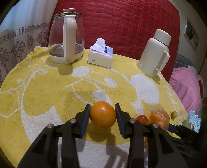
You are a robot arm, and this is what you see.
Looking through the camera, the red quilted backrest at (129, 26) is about 62.7 cm away.
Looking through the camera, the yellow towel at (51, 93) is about 16.0 cm away.
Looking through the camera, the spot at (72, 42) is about 18.0 cm away.
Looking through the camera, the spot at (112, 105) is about 18.3 cm away.
